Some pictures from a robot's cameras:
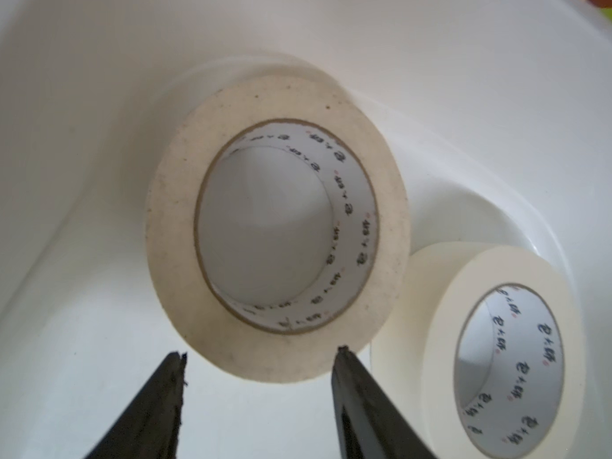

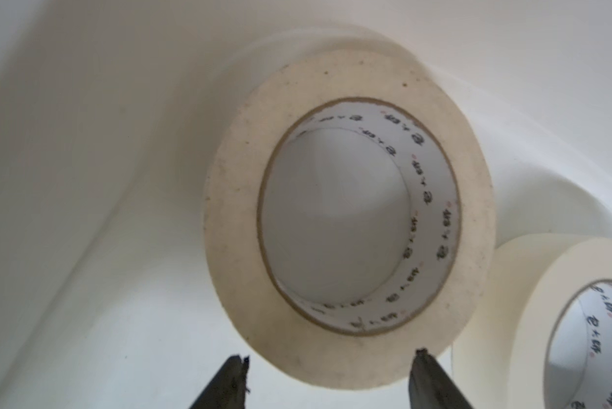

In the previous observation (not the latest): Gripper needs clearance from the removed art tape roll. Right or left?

left

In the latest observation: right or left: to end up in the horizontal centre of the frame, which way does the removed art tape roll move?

left

